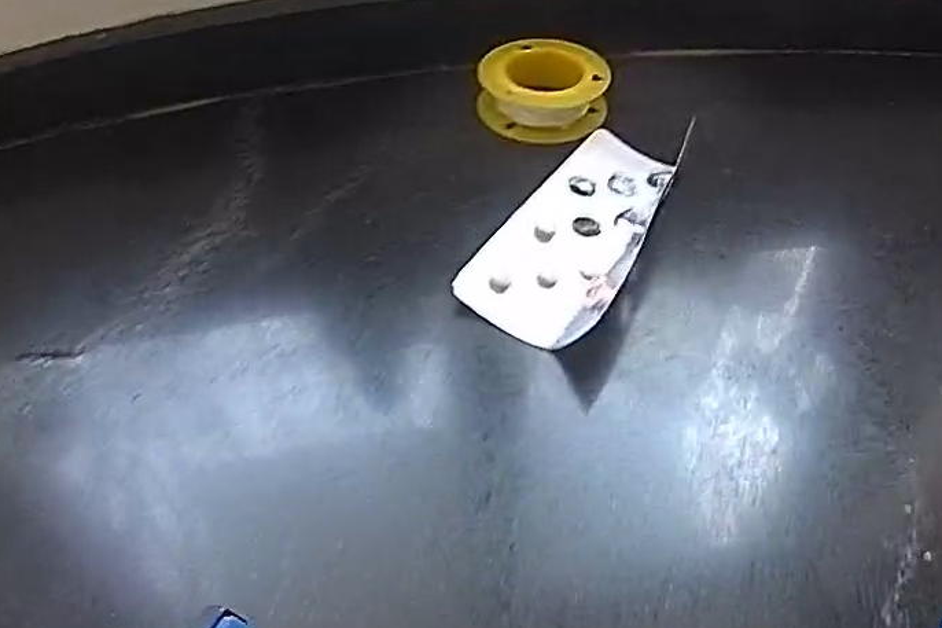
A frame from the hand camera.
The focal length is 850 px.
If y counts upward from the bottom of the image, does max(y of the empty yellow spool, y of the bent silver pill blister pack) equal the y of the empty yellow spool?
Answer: Yes.
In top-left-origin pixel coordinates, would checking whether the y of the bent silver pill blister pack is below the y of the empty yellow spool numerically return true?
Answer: No.
